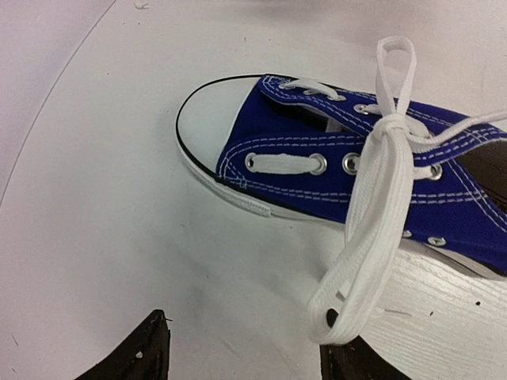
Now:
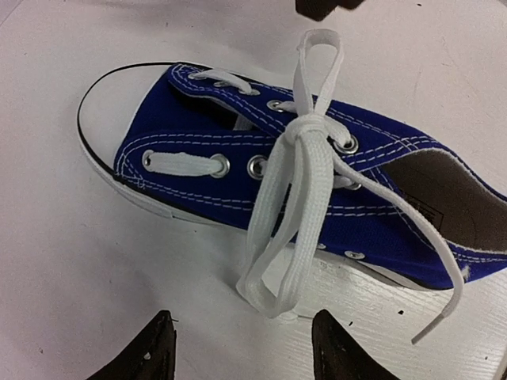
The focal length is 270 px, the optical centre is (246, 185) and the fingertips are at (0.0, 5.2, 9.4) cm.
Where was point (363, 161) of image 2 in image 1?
[441, 154]
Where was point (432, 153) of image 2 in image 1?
[501, 143]
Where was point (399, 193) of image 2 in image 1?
[474, 182]
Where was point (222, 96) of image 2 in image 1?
[314, 103]
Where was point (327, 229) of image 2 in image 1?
[413, 216]
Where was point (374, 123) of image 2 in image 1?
[447, 119]
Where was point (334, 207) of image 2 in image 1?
[419, 196]
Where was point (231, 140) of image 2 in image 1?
[326, 141]
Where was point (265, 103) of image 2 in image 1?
[352, 107]
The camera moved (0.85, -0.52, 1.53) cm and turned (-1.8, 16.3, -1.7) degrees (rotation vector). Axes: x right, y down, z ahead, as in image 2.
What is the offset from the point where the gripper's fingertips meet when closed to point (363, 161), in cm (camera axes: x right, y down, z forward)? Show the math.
In image 1: (441, 154)
Lens distortion: too large to triangulate
Depth ≈ 9.1 cm
Right of the camera ≈ 4.2 cm
Down from the camera ≈ -0.8 cm
Offset = (right, down, depth) − fingertips = (4.2, -0.8, 9.1) − (0.0, 5.2, 9.4) = (4.2, -6.0, -0.3) cm
Between the fingers? no
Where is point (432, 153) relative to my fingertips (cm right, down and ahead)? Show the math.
In image 1: (501, 143)
Lens distortion: too large to triangulate
Depth ≈ 9.2 cm
Right of the camera ≈ 7.6 cm
Down from the camera ≈ -1.3 cm
Offset = (right, down, depth) − fingertips = (7.6, -1.3, 9.2) − (0.0, 5.2, 9.4) = (7.6, -6.5, -0.2) cm
Between the fingers? no
